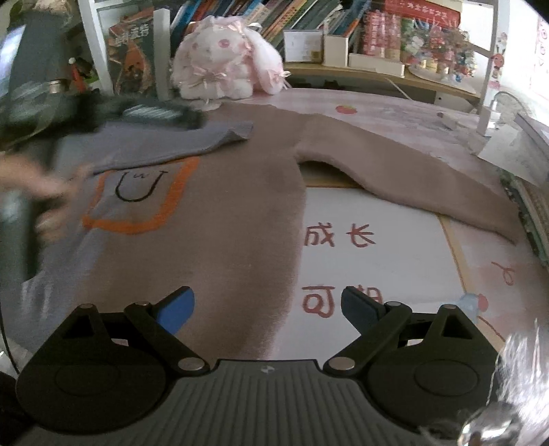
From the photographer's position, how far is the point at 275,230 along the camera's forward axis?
212 mm

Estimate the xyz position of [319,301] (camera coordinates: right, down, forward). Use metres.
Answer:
(0.040, 0.053, 0.179)

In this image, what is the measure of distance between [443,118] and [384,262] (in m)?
0.36

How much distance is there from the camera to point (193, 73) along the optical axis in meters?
0.42

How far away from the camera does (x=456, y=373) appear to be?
0.04m

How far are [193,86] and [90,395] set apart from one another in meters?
0.52

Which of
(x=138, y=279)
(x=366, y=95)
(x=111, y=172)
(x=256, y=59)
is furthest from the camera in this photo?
(x=366, y=95)

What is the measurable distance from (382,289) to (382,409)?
15.5 cm

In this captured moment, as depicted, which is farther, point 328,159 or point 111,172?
point 111,172

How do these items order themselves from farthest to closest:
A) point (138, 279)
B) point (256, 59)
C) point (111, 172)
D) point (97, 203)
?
point (256, 59) → point (111, 172) → point (97, 203) → point (138, 279)

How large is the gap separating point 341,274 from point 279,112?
0.899 feet

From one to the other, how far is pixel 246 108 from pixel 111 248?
11.44 inches

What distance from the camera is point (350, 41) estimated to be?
0.42 m

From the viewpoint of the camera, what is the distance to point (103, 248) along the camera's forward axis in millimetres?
216

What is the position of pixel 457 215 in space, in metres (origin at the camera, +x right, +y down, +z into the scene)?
(0.203, -0.013, 0.215)

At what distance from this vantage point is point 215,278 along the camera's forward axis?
0.616 feet

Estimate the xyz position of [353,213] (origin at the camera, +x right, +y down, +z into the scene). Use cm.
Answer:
(8.3, -1.4, 23.1)

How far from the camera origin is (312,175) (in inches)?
10.68

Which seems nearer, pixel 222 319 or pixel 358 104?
pixel 222 319

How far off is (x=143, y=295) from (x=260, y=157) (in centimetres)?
18.8

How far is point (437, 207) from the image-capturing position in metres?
0.22

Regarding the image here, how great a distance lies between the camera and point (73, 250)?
0.712 ft

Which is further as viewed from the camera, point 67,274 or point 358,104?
point 358,104
